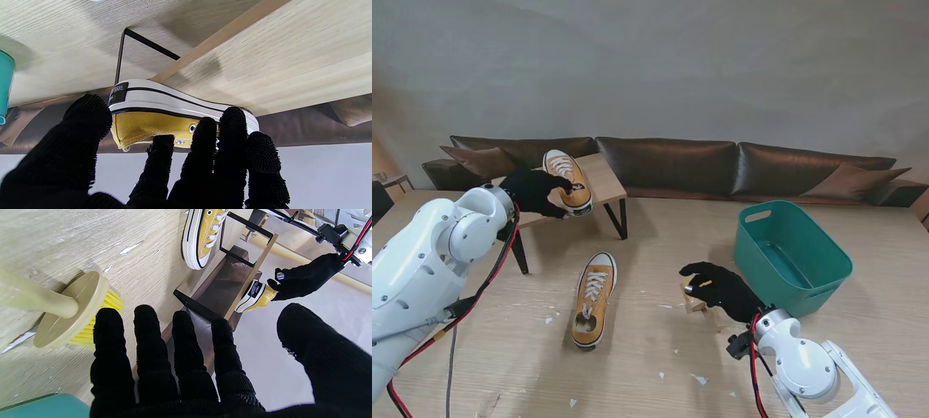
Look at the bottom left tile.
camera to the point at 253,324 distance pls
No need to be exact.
Measured from the camera, the point at 253,324 is 63 centimeters away.
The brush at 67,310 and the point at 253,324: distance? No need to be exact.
As the crow flies, the brush at 67,310 to the point at 253,324 is 61 centimeters.
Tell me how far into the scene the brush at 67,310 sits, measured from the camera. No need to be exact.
The camera depth at the brush at 67,310 is 14 centimeters.
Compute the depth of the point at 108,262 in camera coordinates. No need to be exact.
In camera coordinates, the point at 108,262 has a depth of 19 centimeters.
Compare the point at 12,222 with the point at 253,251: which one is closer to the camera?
Out of the point at 12,222 and the point at 253,251, closest to the camera is the point at 12,222.
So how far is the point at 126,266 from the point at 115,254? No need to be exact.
The distance of the point at 126,266 from the point at 115,254 is about 3 centimeters.
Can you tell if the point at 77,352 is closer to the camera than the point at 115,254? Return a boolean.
false
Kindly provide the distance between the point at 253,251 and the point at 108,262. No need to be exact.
The real-world distance between the point at 253,251 and the point at 108,262 is approximately 93 centimeters.
